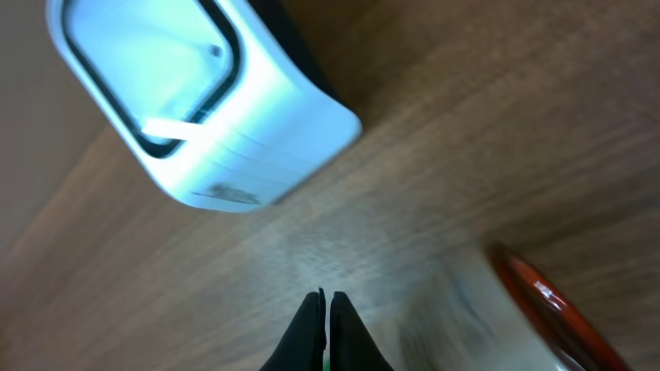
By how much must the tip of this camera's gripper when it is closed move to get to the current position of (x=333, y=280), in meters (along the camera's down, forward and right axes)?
(0.017, 0.084, 0.004)

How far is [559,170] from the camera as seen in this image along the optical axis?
12.8 centimetres

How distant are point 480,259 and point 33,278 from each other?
48.4 centimetres

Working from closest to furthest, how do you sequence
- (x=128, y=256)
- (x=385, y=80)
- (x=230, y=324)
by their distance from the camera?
(x=385, y=80) → (x=230, y=324) → (x=128, y=256)

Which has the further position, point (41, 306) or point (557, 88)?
point (41, 306)

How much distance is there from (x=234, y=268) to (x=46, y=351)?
31.6cm

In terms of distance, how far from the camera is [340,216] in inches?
6.99

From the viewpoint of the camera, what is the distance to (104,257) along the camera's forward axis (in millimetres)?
305

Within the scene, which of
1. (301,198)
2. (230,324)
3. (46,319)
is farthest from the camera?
(46,319)

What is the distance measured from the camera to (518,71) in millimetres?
136

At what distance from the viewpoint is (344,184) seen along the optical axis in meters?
0.177

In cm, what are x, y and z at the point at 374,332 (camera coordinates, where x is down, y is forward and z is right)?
(7.4, 16.6, 2.4)

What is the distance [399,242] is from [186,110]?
0.113 metres

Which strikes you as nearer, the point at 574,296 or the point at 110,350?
the point at 574,296

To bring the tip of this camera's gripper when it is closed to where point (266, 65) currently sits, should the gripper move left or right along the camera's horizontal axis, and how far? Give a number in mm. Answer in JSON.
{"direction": "left", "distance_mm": 22}

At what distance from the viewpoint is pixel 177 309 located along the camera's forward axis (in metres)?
0.248

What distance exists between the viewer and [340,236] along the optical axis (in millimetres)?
177

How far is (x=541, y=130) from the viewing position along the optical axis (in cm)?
13.1

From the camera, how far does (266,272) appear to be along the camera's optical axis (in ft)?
0.668

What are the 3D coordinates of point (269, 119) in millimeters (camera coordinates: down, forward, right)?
(-25, 129, -22)

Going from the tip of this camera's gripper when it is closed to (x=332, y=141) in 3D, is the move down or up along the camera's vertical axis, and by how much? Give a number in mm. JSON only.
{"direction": "up", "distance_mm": 55}

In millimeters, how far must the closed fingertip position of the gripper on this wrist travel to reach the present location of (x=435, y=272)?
75

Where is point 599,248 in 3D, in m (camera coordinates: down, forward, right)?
(0.024, 0.121, 0.100)

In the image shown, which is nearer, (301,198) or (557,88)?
(557,88)

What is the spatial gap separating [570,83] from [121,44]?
186 millimetres

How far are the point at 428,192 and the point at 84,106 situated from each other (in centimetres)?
28.3

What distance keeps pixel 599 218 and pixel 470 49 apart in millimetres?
84
